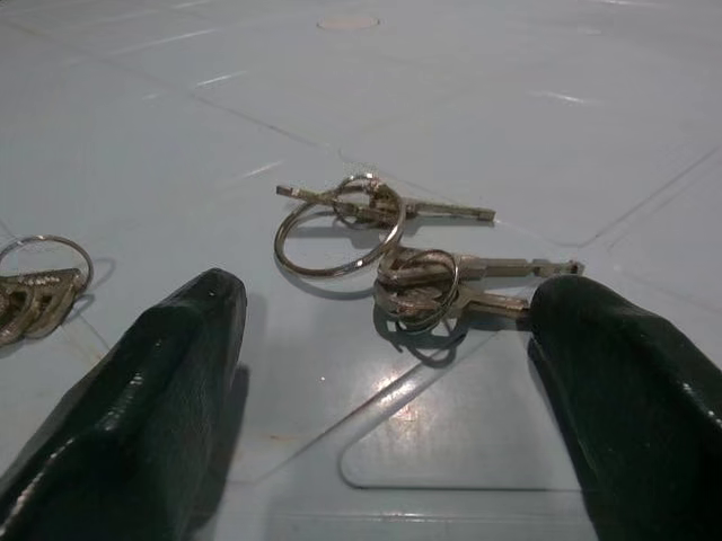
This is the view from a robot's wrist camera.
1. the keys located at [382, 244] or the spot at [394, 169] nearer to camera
the keys located at [382, 244]
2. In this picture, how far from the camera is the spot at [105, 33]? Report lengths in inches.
approx. 14.1 in
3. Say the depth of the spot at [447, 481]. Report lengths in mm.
approx. 84 mm
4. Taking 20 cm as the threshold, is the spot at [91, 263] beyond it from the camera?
no
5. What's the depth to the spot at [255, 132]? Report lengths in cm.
approx. 20.3 cm
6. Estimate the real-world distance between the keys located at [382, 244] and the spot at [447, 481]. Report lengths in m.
approx. 0.062 m
